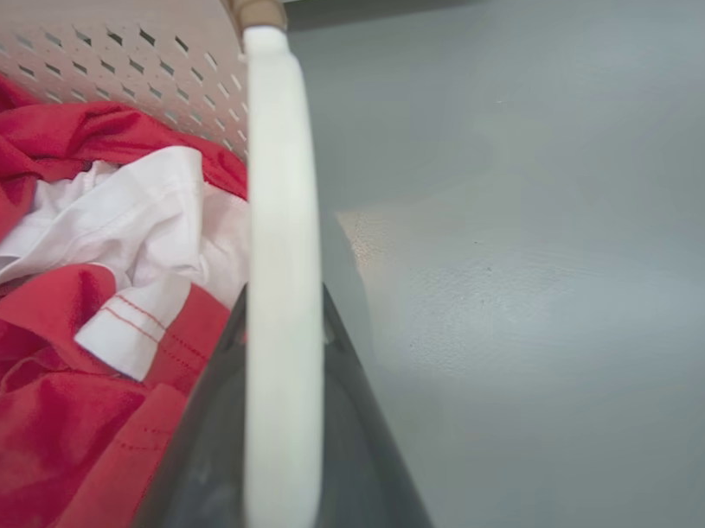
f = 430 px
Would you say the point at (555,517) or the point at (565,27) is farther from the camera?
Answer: the point at (565,27)
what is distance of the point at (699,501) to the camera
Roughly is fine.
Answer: 188 mm
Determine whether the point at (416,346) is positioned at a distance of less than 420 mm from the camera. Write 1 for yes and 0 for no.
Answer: 1
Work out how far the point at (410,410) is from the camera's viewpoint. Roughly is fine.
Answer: 206 mm
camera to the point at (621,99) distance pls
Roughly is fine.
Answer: 222 mm
